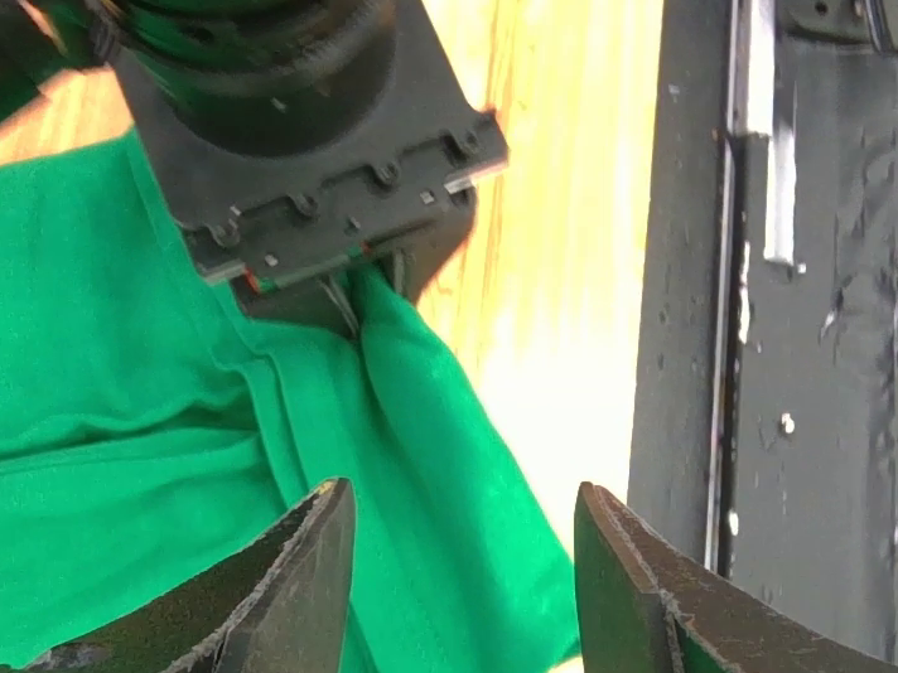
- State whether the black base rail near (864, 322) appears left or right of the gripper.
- right
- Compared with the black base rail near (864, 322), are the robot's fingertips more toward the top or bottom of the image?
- bottom
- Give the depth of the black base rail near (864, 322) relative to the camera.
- 32 cm
